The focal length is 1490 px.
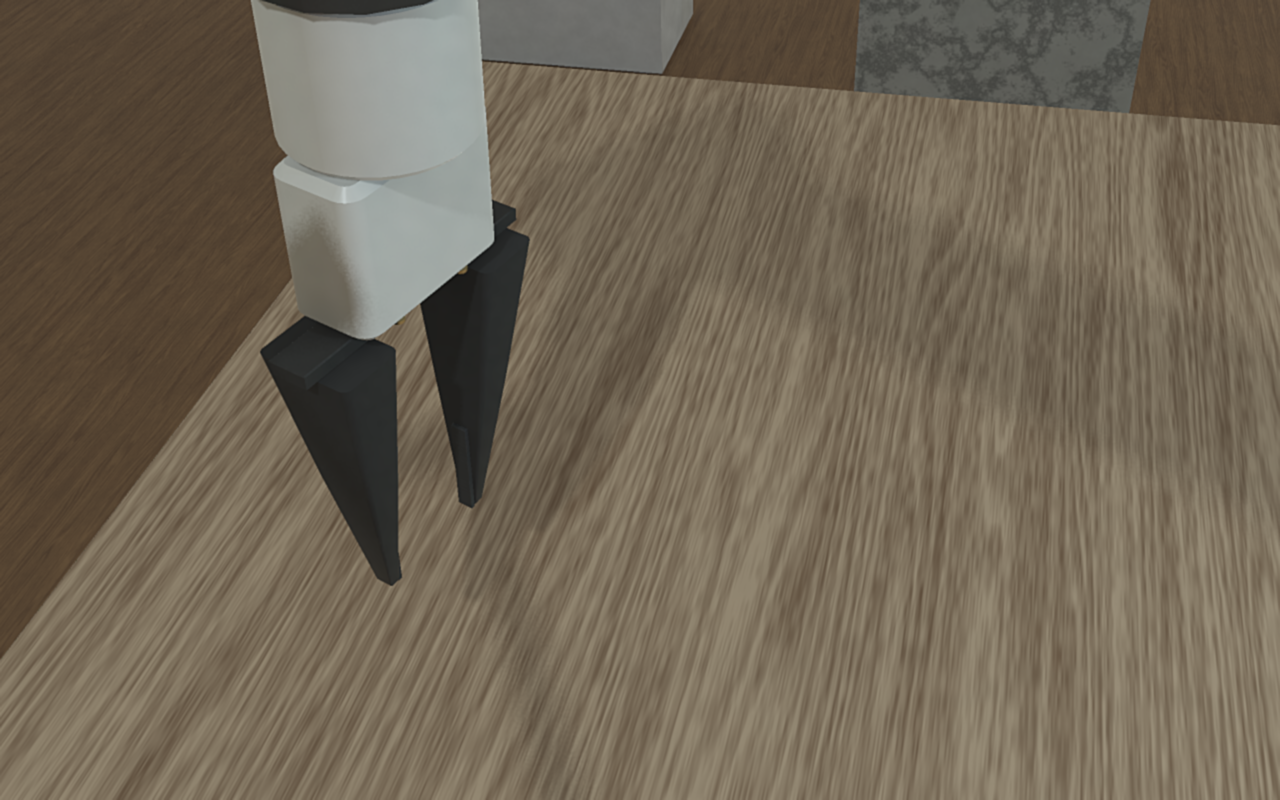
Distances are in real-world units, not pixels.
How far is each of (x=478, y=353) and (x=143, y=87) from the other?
8.148 feet

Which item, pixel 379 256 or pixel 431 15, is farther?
pixel 379 256

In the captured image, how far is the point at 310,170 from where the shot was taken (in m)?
0.46

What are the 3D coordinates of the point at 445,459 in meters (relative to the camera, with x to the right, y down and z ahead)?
(-0.103, 0.032, 0.790)

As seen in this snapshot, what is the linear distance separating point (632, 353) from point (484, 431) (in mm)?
285

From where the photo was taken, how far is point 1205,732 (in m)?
0.63

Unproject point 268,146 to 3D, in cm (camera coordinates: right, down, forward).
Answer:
(-65.0, -44.4, 260.6)

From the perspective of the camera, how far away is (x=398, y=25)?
16.42 inches

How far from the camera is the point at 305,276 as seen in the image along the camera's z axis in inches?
18.84

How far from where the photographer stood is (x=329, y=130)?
43.7cm

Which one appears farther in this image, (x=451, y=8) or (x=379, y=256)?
(x=379, y=256)

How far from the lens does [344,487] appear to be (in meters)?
0.53

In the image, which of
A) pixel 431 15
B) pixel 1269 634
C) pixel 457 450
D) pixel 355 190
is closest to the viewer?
pixel 431 15

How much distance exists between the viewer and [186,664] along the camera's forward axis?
68.0 cm

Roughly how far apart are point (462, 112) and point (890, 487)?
0.39 metres

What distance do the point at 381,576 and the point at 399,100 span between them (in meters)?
0.21

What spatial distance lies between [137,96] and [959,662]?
97.08 inches

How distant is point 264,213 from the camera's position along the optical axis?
242.5cm

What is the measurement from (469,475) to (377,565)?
55 mm

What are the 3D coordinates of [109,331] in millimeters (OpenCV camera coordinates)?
(-773, -100, 2170)

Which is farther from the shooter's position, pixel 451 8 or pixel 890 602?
pixel 890 602

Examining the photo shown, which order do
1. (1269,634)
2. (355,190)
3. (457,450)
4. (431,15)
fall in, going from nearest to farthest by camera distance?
(431,15), (355,190), (457,450), (1269,634)

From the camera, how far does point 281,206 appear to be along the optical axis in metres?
0.47
